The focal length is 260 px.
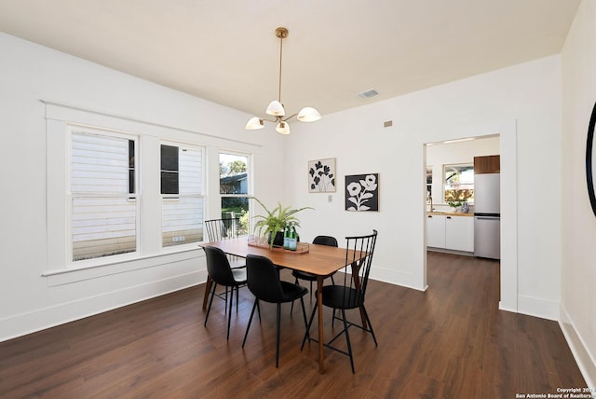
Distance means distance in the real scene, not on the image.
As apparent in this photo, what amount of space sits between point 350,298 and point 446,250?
15.7 feet

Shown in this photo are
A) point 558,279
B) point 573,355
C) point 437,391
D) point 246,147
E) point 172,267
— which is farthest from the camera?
point 246,147

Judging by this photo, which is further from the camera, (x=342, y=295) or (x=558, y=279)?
(x=558, y=279)

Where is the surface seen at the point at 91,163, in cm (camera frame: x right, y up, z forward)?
(-249, 43, 314)

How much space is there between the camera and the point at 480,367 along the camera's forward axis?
2.06 meters

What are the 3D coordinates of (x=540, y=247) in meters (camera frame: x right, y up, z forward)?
(2.74, -0.54, 2.93)

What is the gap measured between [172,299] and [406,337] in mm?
2866

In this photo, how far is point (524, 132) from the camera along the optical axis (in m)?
3.00

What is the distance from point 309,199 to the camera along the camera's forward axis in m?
5.19

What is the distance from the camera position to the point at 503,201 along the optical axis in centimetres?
314

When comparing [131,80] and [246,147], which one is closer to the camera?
[131,80]

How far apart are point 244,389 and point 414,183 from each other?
130 inches

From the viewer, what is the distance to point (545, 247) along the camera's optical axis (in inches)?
115

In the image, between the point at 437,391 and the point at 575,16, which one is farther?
the point at 575,16

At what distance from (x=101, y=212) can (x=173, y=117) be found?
1.58 meters

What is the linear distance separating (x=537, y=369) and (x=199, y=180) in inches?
174

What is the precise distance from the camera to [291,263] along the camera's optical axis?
2.30 meters

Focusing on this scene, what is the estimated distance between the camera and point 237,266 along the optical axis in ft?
10.7

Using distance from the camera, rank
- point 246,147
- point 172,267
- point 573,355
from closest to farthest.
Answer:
point 573,355 < point 172,267 < point 246,147

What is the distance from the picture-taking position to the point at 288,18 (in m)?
2.26

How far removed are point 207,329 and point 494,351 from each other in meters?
2.68

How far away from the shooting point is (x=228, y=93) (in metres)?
3.91

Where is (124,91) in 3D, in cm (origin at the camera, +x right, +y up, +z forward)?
(-219, 135, 328)
